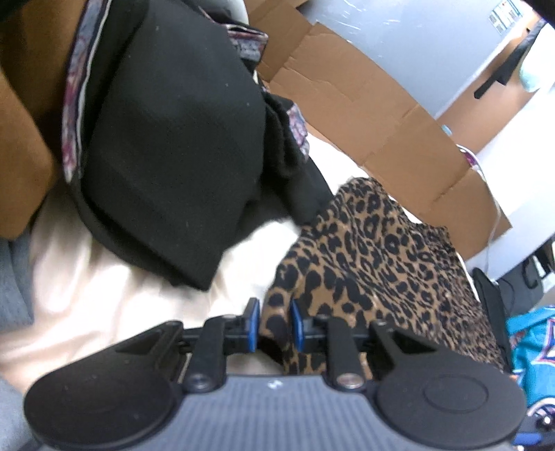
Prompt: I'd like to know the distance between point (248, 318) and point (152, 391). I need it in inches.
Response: The distance is about 2.3 in.

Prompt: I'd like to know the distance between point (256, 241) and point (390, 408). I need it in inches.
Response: The distance is about 5.8 in.

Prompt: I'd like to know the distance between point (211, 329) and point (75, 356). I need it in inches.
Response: The distance is about 3.4 in.

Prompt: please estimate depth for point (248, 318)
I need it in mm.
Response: The depth is 105 mm.

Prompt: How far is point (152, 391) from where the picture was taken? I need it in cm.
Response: Somewhere near 4.8 cm.

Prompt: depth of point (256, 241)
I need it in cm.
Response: Point (256, 241) sits about 18.1 cm away.

